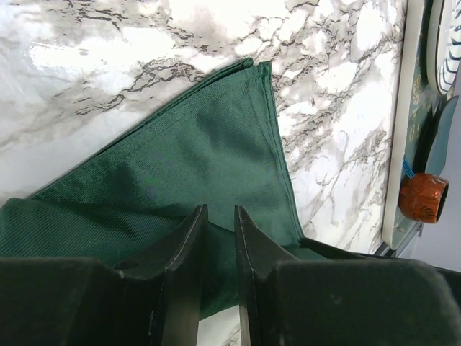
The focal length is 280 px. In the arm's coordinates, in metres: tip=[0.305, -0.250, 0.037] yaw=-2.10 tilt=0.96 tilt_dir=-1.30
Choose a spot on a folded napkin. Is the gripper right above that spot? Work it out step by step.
Folded napkin: at (194, 158)
Going straight down, the gripper lands at: (196, 202)
Error right in the picture ~ -0.001 m
Error up in the picture ~ 0.026 m
Picture right, in the arm's axes = (cos(yaw), sin(yaw)) = (cos(-2.10), sin(-2.10)) = (-0.505, -0.863)
Picture up, in the arm's axes = (-sin(yaw), cos(yaw)) = (0.863, -0.505)
Move = error right * picture right + error up * picture up = -0.001 * (-0.505, -0.863) + 0.026 * (0.863, -0.505) = (0.023, -0.012) m
Target = tip + move = (0.305, -0.250) + (0.023, -0.012) = (0.328, -0.262) m
Length of the move = sqrt(0.023**2 + (-0.012)**2) = 0.026 m
Lined up (within 0.02 m)? 0.026 >= 0.02, so no
